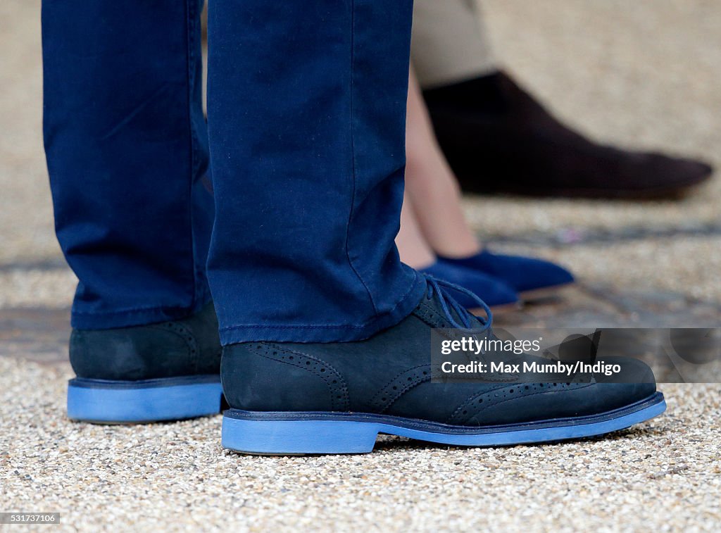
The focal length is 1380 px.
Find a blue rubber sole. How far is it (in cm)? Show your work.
Location: (370, 424)
Endpoints: (222, 436), (662, 410)
Size in pixels = √((662 − 222)² + (436 − 410)²) = 441 px
Real size ≈ 31.0 cm
Distance = focal length × real size / size in pixels = 1380 × 31.0 / 441 = 97.0 cm
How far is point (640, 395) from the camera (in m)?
0.995
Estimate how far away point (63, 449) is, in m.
1.013
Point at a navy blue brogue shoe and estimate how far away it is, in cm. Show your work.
Location: (404, 394)
Endpoints: (224, 391), (664, 405)
Size in pixels = √((664 − 224)² + (405 − 391)²) = 440 px
Real size ≈ 31.0 cm
Distance = focal length × real size / size in pixels = 1380 × 31.0 / 440 = 97.2 cm
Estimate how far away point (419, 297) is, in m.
0.982
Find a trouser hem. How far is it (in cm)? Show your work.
Location: (325, 329)
Endpoints: (221, 343), (417, 304)
Size in pixels = √((417 − 221)² + (343 − 304)²) = 200 px
Real size ≈ 13.9 cm
Distance = focal length × real size / size in pixels = 1380 × 13.9 / 200 = 95.9 cm
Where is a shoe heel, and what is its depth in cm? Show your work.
Location: (297, 437)
Endpoints: (223, 434), (374, 439)
Size in pixels = √((374 − 223)² + (439 − 434)²) = 151 px
Real size ≈ 10.5 cm
Distance = focal length × real size / size in pixels = 1380 × 10.5 / 151 = 96.0 cm
